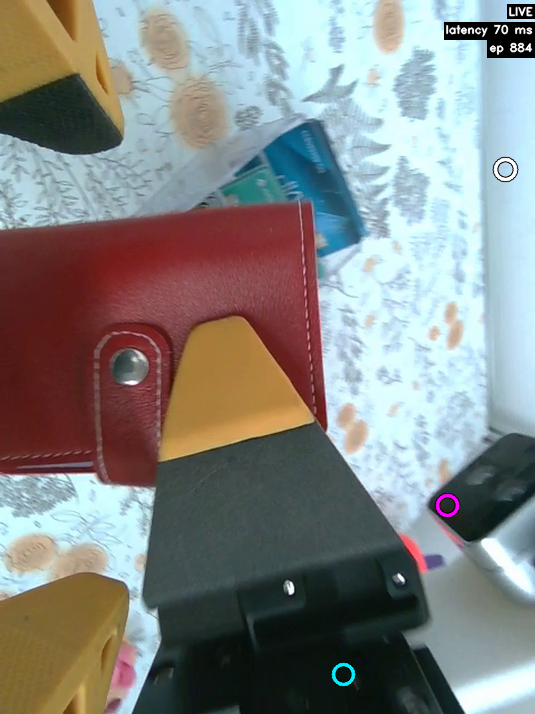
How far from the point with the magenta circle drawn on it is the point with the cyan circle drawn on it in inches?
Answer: 2.5
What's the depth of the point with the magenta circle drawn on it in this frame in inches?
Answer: 5.4
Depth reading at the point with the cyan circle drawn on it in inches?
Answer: 3.7
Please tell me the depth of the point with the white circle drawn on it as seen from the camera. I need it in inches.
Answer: 21.2
